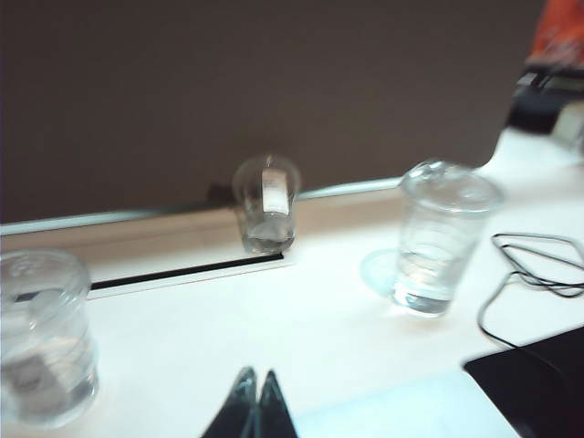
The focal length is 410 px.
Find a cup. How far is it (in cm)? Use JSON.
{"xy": [451, 203], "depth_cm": 37.0}
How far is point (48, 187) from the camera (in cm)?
52.2
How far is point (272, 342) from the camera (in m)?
0.413
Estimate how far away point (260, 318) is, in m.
0.438
